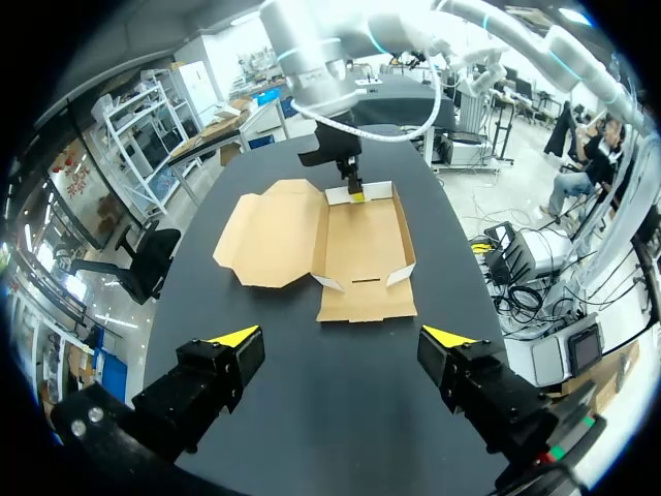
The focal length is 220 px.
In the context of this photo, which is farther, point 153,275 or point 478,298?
point 153,275

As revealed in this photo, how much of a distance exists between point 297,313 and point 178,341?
27.9 cm

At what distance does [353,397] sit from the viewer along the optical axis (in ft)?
0.805

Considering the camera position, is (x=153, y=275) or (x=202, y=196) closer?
(x=153, y=275)

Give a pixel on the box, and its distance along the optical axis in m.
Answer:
(357, 243), 0.395 m

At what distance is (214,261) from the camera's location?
435mm

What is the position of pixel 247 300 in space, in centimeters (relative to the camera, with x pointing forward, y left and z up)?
(36.3, 16.7, -8.1)

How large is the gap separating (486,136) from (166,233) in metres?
2.694

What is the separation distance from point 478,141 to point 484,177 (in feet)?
1.195

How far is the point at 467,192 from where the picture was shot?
1469 millimetres

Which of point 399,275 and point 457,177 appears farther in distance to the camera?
point 457,177

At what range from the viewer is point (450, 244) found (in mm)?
358

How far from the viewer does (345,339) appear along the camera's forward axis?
0.297 meters

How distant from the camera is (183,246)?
1.630 feet

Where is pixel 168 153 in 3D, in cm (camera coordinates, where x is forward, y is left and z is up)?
(205.6, 237.2, 141.6)

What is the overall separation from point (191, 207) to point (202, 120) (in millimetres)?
1844

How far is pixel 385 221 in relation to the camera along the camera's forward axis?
41.4 centimetres

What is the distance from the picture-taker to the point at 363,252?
1.246ft
